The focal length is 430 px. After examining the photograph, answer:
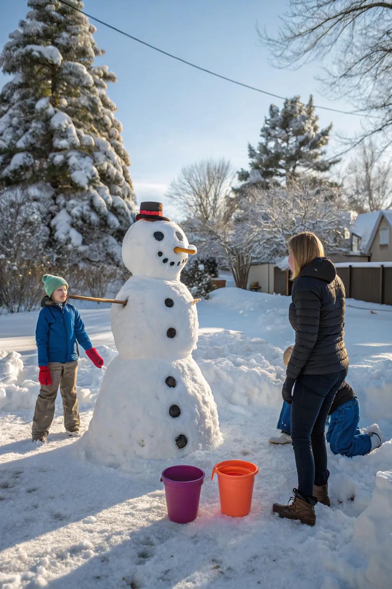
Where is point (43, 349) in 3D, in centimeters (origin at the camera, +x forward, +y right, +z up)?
(402, -142, -51)

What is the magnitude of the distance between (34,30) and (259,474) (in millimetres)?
19289

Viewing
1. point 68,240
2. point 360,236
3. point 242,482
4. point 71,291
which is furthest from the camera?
point 360,236

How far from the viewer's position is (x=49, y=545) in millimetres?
2420

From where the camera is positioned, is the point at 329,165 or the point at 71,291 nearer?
the point at 71,291

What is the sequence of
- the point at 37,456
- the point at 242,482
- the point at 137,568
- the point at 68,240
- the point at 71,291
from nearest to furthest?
1. the point at 137,568
2. the point at 242,482
3. the point at 37,456
4. the point at 71,291
5. the point at 68,240

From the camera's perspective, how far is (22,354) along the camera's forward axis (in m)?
6.41

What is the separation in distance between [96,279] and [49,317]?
9999mm

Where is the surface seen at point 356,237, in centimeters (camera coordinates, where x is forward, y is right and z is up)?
(2728, 1016, 356)

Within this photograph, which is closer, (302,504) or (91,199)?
(302,504)

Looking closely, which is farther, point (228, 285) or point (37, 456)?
point (228, 285)

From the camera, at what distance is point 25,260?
39.1ft

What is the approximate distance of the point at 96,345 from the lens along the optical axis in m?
6.75

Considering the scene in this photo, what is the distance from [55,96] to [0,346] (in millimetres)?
14077

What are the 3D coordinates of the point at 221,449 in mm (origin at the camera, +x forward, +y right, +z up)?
(3689, 217, -1322)

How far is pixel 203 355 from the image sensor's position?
6102 millimetres

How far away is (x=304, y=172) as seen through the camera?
28766 mm

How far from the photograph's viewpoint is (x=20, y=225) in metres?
12.6

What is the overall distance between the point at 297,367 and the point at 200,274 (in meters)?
12.8

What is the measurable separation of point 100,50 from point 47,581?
21.3 metres

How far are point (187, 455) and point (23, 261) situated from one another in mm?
9903

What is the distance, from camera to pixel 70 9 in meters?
17.6

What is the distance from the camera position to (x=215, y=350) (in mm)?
6285
